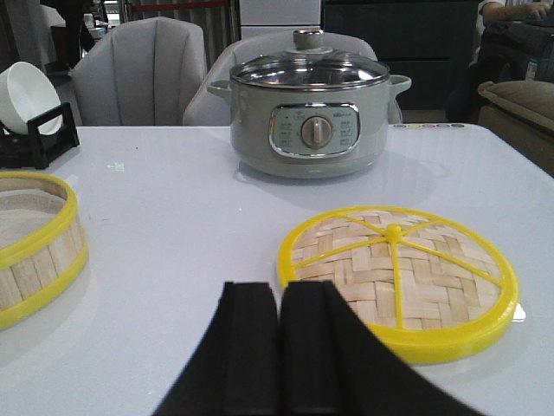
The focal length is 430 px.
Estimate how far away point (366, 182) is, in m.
0.62
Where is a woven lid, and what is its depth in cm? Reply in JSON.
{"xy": [428, 283], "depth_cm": 35.7}
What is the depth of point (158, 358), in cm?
33.2
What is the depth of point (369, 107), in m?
0.58
